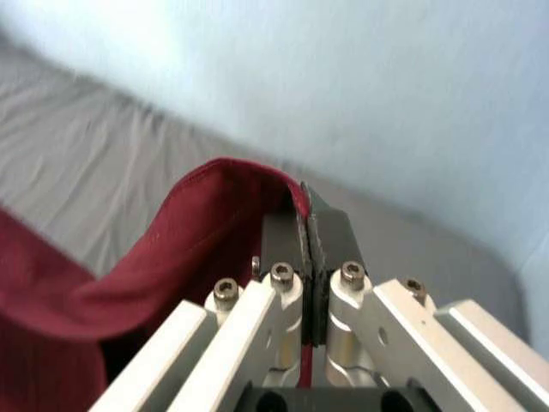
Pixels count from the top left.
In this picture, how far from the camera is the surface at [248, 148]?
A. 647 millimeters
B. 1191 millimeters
A
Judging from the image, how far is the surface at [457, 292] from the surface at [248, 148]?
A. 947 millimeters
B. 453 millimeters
B
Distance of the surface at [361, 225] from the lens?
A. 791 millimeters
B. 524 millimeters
B
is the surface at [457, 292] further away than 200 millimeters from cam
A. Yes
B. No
A
